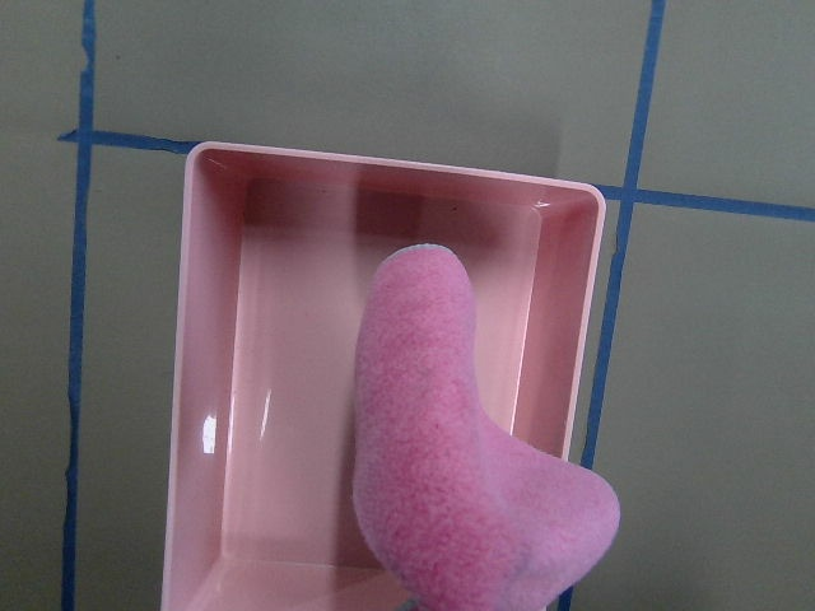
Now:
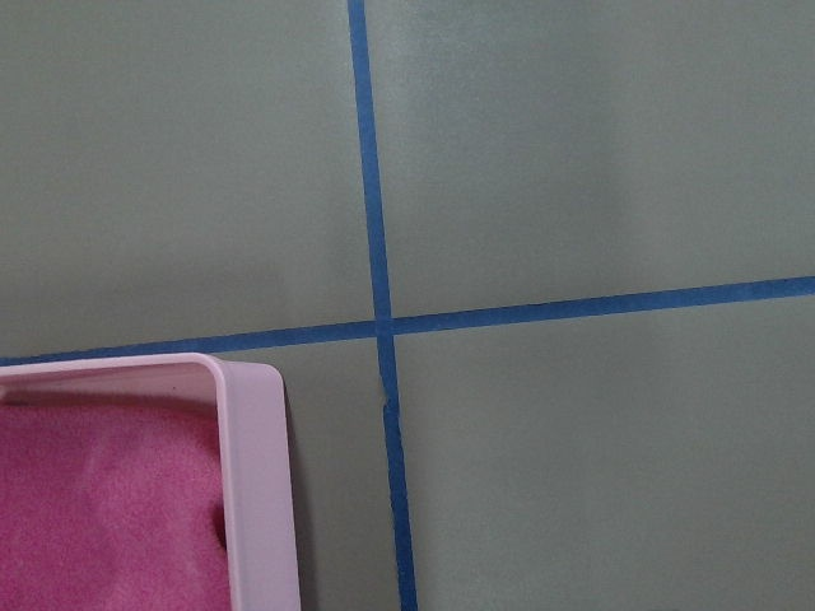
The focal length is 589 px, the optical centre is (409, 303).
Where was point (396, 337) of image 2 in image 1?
[635, 205]
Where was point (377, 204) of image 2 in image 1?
[647, 94]
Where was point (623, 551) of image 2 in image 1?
[751, 382]
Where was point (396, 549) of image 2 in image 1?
[599, 358]
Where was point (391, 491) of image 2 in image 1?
[605, 317]
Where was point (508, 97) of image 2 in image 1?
[767, 33]
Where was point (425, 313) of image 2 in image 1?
[663, 190]
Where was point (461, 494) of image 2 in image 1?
[654, 327]
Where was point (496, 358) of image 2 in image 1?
[704, 234]
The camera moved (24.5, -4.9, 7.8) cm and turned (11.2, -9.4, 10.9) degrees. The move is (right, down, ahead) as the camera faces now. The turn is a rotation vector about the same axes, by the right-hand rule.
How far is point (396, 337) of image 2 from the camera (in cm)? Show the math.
Same point in image 1: (635, 205)
Lens distortion: small
Without the rotation = (635, 205) rotated by (-11.2, 9.4, -10.9) degrees = (734, 265)
Parallax in x = 734 - 396 = 338 px
Pixels from centre = 734 - 409 = 325 px
Depth = (focal length · move right - pixels from centre · move ahead) / parallax = (589 · 24.5 - 325 · 7.8) / 338 = (14430.5 - 2535) / 338 = 11895.5 / 338 = 35.2 cm
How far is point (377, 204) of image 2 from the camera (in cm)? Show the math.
Same point in image 1: (647, 94)
Lens distortion: small
Without the rotation = (647, 94) rotated by (-11.2, 9.4, -10.9) degrees = (715, 155)
Parallax in x = 715 - 377 = 338 px
Pixels from centre = 715 - 409 = 306 px
Depth = (focal length · move right - pixels from centre · move ahead) / parallax = (589 · 24.5 - 306 · 7.8) / 338 = (14430.5 - 2386.8) / 338 = 12043.7 / 338 = 35.6 cm
